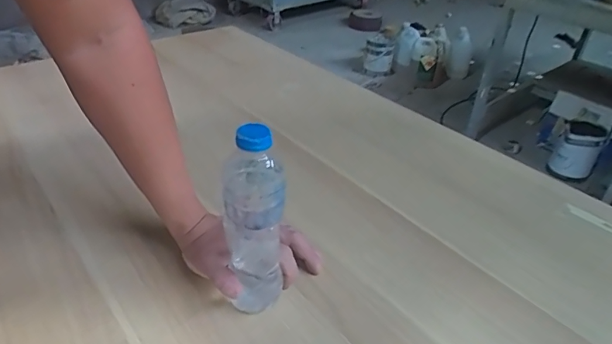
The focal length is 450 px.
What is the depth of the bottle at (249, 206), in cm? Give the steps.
Edges: (253, 122), (253, 313)
Actual size ≈ 19.4 cm
Size in pixels = 313 - 122 = 191 px
Depth = focal length * actual size / size in pixels = 450 * 19.4 / 191 = 45.7 cm
